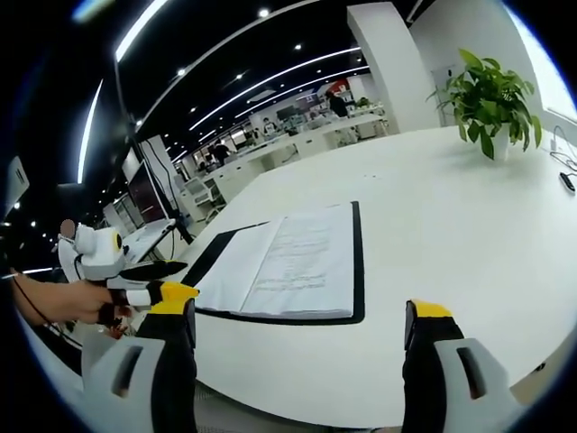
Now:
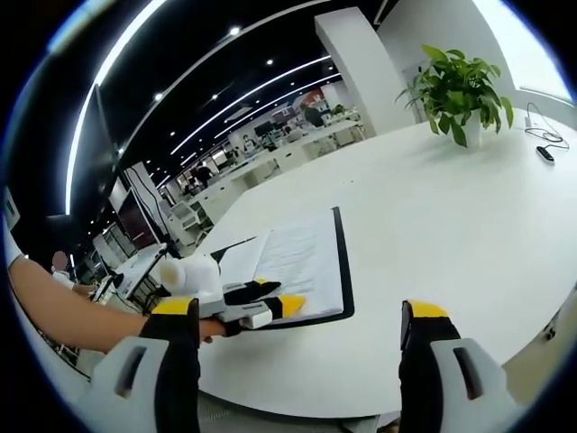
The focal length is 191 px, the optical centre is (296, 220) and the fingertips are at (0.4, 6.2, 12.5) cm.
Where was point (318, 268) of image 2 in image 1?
[331, 264]
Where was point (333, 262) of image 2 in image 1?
[347, 259]
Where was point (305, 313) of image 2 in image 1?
[313, 311]
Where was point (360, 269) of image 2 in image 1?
[374, 271]
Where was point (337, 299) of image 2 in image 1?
[348, 300]
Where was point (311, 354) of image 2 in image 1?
[315, 356]
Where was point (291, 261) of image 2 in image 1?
[303, 252]
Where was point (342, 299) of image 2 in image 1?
[352, 302]
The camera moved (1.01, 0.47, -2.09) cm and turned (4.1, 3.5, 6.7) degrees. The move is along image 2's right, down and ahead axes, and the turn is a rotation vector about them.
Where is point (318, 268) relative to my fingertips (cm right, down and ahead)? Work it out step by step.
Match in image 1: (331, 264)
Lens distortion: small
Corrected for the turn = (331, 264) rotated by (-4.1, -3.5, -6.7) degrees = (325, 274)
Disparity in x = 325 - 318 = 7 px, too small to triangulate
Depth ≈ 32.6 cm
Right of the camera ≈ 4.0 cm
Down from the camera ≈ 8.4 cm
Offset = (right, down, depth) - fingertips = (4.0, 8.4, 32.6) - (0.4, 6.2, 12.5) = (3.6, 2.2, 20.1) cm
Between the fingers? no
